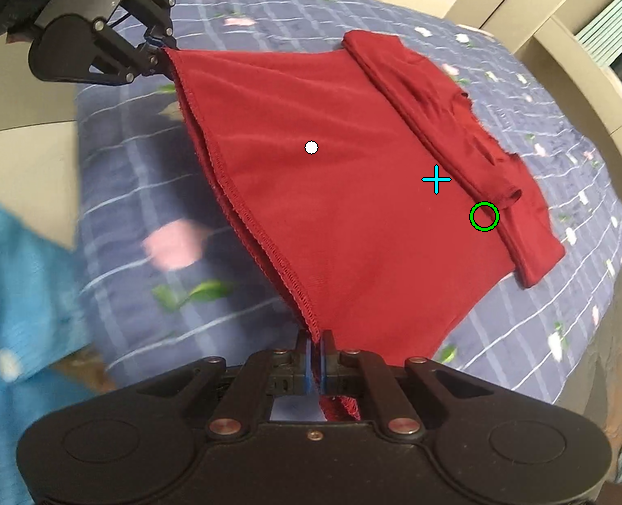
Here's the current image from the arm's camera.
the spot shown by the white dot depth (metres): 0.287
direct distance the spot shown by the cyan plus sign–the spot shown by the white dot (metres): 0.166
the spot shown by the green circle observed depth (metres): 0.350
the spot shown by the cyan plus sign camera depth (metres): 0.346
